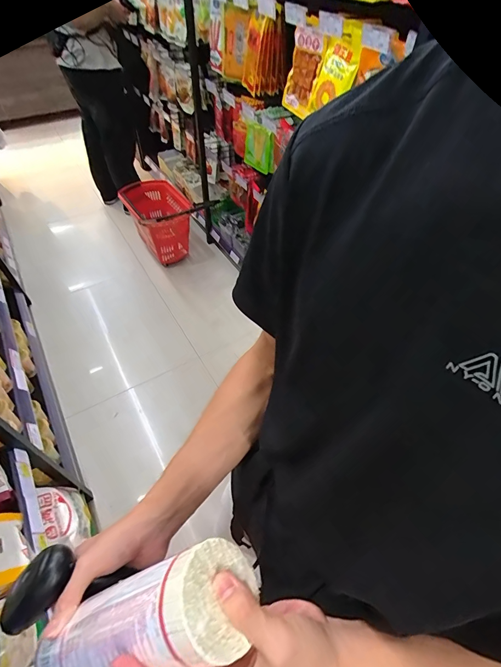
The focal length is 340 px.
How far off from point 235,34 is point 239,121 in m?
0.293

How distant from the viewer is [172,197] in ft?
6.917

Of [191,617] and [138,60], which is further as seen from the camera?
[138,60]

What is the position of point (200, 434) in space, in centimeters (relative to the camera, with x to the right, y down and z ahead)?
(-6.1, 12.3, 41.5)

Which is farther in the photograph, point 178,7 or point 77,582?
point 178,7

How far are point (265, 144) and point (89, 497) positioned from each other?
5.083 ft

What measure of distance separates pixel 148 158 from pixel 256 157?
137.1 centimetres

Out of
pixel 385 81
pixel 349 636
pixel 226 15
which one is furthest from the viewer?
pixel 226 15

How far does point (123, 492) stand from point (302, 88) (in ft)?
5.465

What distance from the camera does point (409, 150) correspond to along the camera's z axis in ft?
0.624

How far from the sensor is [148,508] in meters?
0.386

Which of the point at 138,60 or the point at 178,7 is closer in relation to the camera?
the point at 178,7

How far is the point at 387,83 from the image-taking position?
0.679 ft

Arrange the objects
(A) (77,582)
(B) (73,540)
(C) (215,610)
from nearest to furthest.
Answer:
(C) (215,610) → (A) (77,582) → (B) (73,540)

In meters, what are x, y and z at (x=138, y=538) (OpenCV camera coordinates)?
(-0.121, 0.222, 0.371)

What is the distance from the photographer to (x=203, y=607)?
0.224 meters

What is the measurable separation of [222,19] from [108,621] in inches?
67.67

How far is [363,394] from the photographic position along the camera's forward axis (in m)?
0.235

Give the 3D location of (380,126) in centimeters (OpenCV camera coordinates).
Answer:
(7.8, -12.4, 20.6)

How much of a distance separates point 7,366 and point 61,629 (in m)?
1.032

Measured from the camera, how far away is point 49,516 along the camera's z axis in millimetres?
938

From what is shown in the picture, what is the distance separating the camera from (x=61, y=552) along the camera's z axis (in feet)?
1.167

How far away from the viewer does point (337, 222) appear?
0.228 m
